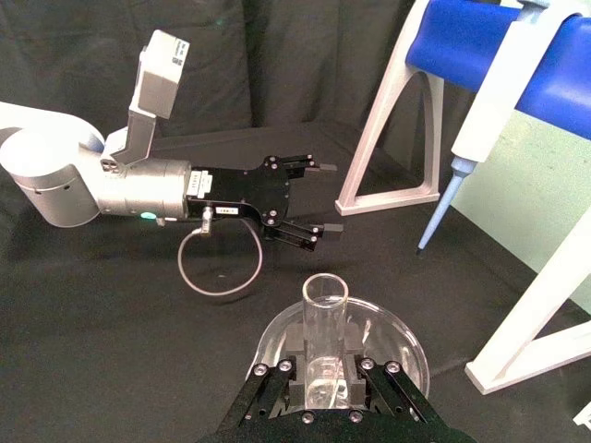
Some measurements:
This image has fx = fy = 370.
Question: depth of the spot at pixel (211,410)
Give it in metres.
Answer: 0.30

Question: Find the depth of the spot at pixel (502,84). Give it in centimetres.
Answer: 27

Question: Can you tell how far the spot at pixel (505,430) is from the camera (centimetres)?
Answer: 29

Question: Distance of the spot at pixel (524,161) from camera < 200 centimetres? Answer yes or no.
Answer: yes

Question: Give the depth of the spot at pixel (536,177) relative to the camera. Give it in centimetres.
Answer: 72

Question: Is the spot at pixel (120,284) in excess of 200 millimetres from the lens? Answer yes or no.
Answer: yes

